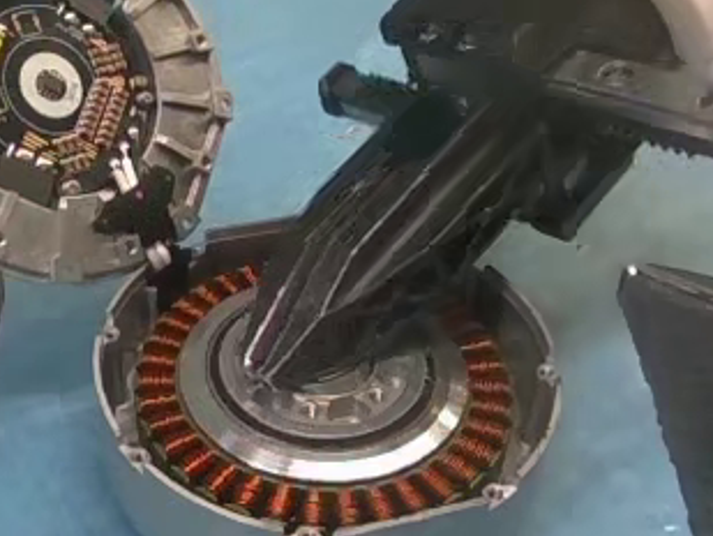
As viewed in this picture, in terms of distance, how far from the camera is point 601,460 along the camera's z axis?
220mm

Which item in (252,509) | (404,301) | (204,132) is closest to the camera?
(252,509)

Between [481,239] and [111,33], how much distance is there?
0.309 feet

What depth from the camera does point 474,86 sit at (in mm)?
190

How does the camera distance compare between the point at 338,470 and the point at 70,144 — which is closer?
the point at 338,470

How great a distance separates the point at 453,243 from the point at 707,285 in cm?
9.1

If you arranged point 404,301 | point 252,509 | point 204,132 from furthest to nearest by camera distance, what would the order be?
point 204,132 → point 404,301 → point 252,509

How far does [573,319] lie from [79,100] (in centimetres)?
14.3

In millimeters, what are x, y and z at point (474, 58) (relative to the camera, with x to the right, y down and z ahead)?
(23, -42, 184)

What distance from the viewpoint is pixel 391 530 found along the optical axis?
16.2 centimetres

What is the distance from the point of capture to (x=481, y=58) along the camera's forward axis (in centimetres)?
18.4

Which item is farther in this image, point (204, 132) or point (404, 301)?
point (204, 132)

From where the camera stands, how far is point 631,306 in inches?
4.16

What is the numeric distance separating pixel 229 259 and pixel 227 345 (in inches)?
1.12

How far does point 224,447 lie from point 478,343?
59mm

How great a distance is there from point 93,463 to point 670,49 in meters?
0.148

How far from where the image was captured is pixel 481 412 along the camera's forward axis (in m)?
0.185

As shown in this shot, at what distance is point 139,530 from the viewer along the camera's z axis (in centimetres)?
17.6

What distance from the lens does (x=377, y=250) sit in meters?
0.181

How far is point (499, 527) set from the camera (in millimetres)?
176

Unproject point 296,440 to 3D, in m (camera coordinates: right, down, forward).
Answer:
(-0.011, 0.032, 0.174)

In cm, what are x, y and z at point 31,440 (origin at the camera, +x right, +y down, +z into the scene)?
(-7.3, 4.0, 20.1)

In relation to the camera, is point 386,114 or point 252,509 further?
point 386,114
